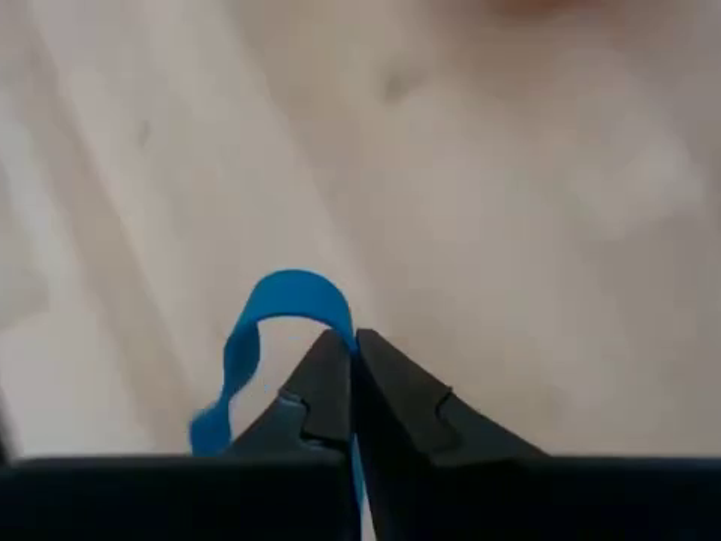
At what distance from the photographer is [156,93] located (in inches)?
9.39

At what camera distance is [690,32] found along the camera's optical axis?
0.217 metres

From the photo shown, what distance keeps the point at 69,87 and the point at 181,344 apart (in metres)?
0.151

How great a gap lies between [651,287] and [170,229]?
0.693 ft

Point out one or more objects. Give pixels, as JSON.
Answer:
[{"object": "blue rubber band", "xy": [295, 293]}]

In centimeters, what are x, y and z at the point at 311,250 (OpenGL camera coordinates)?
(-2.3, 0.9, -22.2)

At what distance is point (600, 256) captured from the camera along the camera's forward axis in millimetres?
211

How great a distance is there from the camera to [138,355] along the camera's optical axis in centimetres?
22.5

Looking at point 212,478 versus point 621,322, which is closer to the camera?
point 212,478

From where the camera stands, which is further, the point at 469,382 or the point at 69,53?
the point at 69,53

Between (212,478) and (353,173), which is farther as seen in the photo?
(353,173)

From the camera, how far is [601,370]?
20.6cm

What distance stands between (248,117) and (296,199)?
48 mm

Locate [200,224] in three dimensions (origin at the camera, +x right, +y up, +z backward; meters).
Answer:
(-0.077, 0.022, -0.229)

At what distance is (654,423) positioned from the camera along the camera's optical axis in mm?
202

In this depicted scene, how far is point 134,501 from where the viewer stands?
3.4cm

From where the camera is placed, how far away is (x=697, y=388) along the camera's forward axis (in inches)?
7.94

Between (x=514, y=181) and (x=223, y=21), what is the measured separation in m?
0.162
